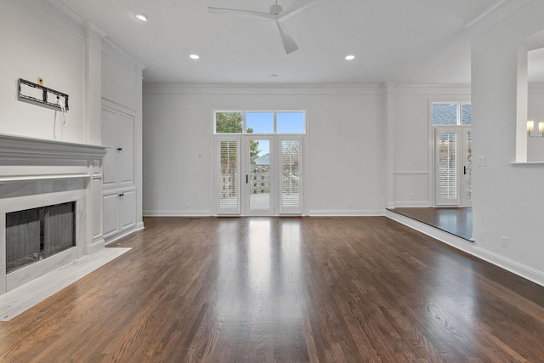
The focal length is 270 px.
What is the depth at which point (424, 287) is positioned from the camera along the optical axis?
2.60m

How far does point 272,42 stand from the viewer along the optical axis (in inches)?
172

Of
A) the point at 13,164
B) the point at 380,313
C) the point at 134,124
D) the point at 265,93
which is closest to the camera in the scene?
the point at 380,313

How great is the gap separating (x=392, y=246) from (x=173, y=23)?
175 inches

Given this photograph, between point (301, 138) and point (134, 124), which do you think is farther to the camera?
point (301, 138)

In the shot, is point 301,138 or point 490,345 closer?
point 490,345

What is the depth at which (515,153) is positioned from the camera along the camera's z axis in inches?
120

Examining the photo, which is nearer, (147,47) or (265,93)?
(147,47)

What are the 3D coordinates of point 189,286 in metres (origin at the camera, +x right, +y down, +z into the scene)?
(-0.80, 1.02, 2.66)

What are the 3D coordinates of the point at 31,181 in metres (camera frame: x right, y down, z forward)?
(-2.46, 0.00, 2.78)

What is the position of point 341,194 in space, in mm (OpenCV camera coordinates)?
(1698, 313, 6688)

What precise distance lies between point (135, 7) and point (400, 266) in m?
4.50

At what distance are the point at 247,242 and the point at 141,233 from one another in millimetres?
2090

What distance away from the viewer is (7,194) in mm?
2525

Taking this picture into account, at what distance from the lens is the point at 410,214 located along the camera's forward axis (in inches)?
223

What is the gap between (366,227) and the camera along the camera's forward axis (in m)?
5.39

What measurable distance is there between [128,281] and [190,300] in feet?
2.87

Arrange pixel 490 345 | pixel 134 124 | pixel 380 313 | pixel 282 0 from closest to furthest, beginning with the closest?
pixel 490 345 < pixel 380 313 < pixel 282 0 < pixel 134 124

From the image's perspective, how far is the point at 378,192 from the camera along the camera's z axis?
671 centimetres

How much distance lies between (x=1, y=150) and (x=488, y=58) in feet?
17.6

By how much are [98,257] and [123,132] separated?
7.26 feet

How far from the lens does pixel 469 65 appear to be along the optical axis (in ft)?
17.7

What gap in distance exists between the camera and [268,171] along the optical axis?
6.71 metres
